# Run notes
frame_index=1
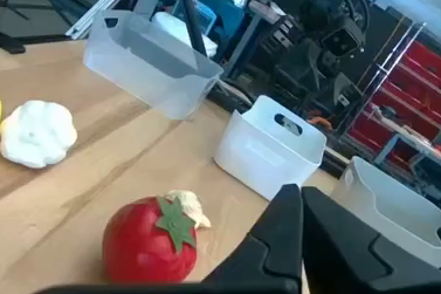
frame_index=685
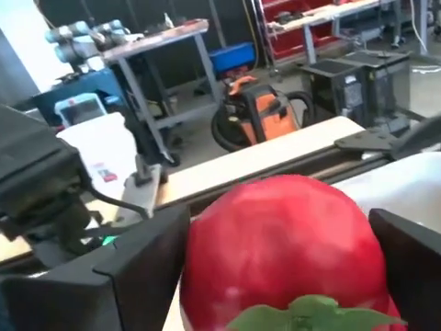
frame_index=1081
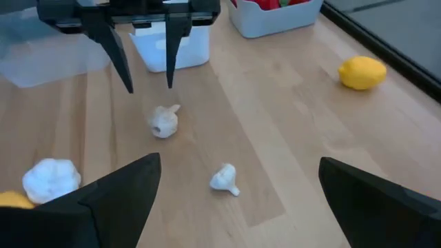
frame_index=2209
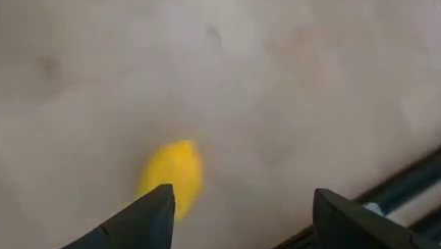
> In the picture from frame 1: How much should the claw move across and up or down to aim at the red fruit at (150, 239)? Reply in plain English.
Roughly 3.4 inches to the left and 3.9 inches down.
